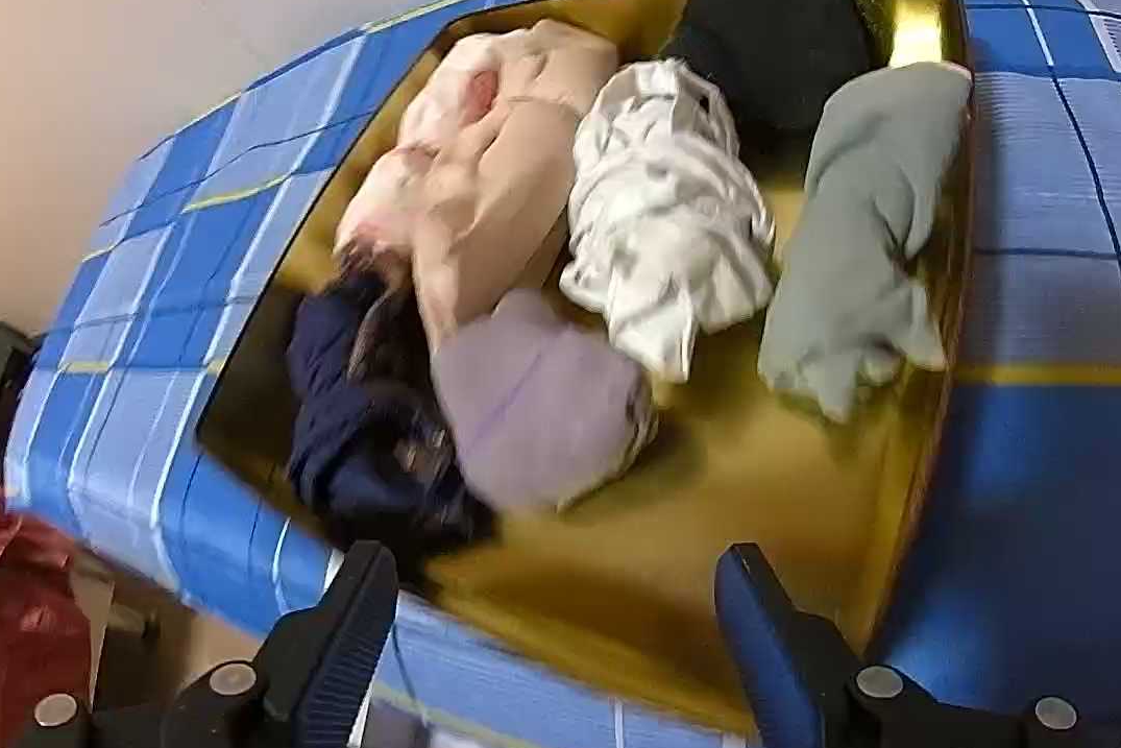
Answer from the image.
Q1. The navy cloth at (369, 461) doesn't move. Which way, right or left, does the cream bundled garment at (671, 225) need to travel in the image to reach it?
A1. left

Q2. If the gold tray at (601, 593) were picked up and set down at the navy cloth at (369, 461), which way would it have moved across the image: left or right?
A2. left

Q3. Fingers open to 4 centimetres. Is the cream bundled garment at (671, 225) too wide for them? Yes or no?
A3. Yes.

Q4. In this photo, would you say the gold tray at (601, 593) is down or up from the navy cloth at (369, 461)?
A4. down

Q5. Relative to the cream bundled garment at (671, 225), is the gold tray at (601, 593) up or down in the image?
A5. down

